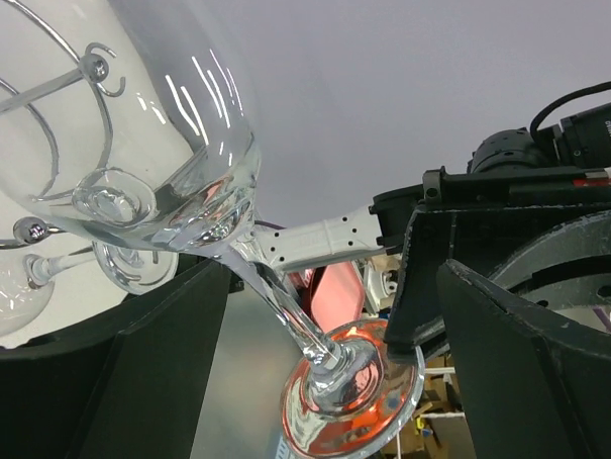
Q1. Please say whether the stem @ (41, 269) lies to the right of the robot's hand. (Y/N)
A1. N.

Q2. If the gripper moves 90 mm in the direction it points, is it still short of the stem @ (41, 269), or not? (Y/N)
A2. N.

